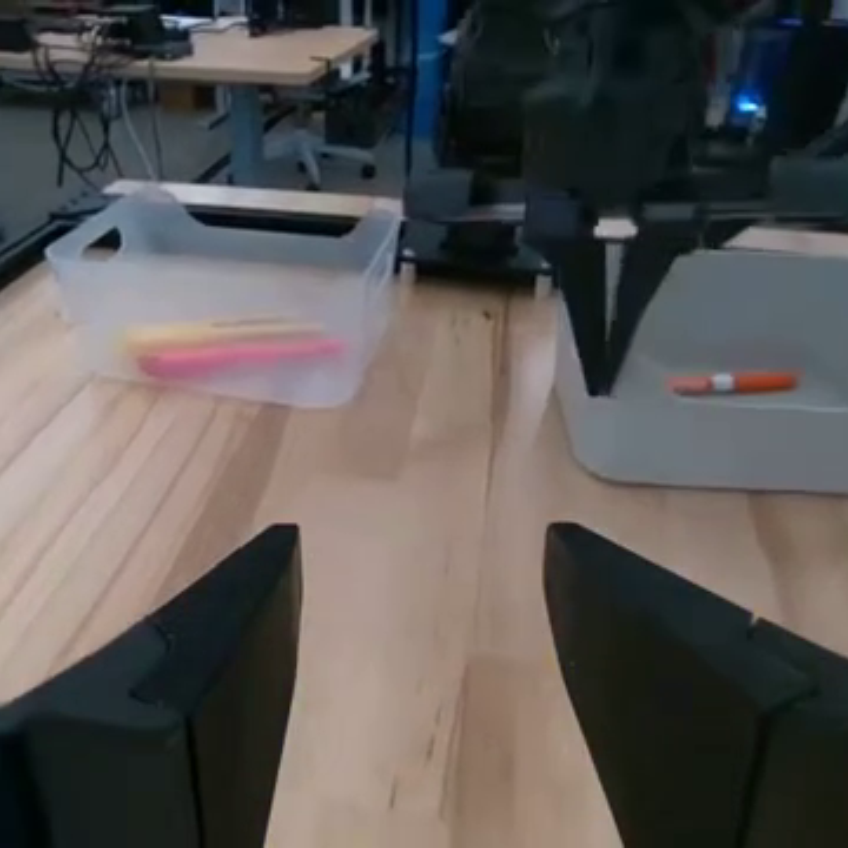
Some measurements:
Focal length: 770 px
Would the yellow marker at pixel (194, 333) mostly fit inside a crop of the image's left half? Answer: yes
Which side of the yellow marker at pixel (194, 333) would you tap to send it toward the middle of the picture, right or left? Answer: left
